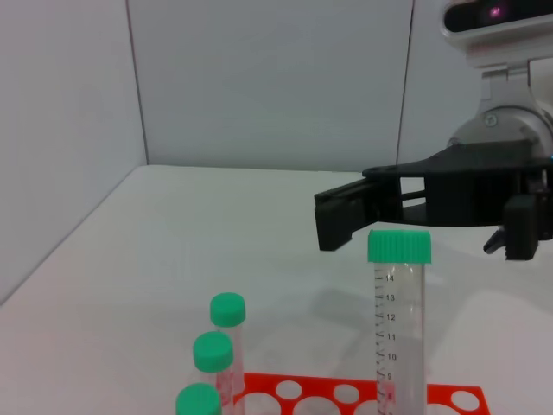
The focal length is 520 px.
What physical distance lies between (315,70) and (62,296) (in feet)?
1.450

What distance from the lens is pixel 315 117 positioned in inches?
30.01

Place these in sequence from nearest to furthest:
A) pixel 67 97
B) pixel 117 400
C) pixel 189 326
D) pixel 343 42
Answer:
1. pixel 117 400
2. pixel 189 326
3. pixel 67 97
4. pixel 343 42

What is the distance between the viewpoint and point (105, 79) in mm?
675

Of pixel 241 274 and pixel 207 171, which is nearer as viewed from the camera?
pixel 241 274

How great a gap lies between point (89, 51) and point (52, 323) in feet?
1.086

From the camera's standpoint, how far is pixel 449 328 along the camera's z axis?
47.2cm

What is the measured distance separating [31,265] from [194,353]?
1.117 feet

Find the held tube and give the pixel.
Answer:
(398,333)

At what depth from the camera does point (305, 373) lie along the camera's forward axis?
420 millimetres

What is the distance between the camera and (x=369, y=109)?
0.749 meters

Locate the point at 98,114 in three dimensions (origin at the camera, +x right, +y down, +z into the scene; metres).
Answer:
(-0.215, -0.119, 0.663)

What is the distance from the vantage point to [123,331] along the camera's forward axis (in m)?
0.463

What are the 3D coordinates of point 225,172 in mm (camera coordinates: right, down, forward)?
(-68, -55, 781)

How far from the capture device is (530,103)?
31.5cm

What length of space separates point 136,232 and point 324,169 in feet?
1.021

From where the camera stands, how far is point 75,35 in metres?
0.600

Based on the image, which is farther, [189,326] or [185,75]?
[185,75]
